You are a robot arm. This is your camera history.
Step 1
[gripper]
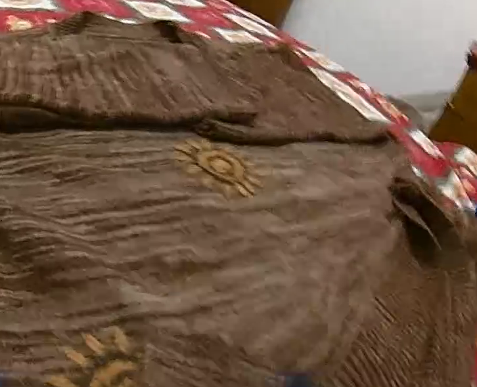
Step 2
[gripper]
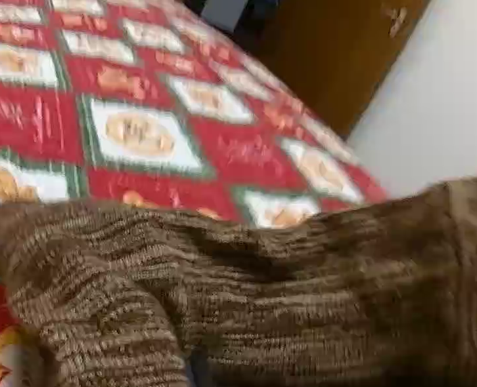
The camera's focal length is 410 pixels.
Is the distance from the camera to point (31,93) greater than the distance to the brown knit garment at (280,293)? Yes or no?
Yes
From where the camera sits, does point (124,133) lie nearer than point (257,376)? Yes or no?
No
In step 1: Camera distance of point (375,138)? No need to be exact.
About 0.40 m
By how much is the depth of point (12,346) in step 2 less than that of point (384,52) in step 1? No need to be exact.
1.90 m
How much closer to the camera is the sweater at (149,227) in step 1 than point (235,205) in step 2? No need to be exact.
0.09 m
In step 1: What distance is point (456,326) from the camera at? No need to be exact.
About 0.24 m
